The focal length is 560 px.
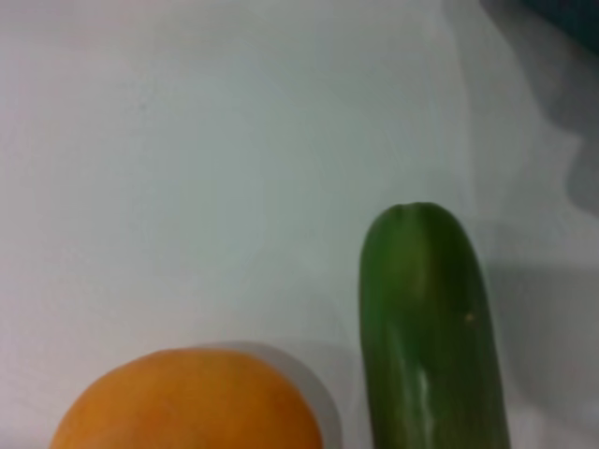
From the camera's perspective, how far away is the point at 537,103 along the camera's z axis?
0.25 metres

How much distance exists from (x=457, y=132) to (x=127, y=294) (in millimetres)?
150

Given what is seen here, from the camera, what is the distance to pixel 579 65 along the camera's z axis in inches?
10.18

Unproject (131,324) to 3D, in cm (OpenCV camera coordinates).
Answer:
(-6.3, 3.6, 20.7)

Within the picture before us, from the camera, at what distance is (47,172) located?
21.4 centimetres

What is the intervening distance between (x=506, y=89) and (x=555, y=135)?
1.16 inches

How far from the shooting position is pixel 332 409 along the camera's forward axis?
21.4cm

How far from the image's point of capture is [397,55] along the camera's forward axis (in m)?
0.25

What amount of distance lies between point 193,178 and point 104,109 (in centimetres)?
4.3

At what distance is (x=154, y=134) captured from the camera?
0.22m

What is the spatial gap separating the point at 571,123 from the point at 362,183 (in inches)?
3.96

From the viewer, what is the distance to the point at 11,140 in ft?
0.70

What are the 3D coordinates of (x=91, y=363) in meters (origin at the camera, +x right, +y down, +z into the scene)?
(-0.076, 0.049, 0.203)

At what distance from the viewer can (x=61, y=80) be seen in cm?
22.1

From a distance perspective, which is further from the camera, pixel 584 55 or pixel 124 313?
pixel 584 55

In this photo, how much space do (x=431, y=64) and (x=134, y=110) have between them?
0.417 feet

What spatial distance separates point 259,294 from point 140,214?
54 millimetres

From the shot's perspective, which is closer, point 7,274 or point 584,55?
point 7,274

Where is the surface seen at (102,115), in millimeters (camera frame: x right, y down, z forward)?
(-79, -43, 221)

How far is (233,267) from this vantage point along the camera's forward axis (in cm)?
21.8
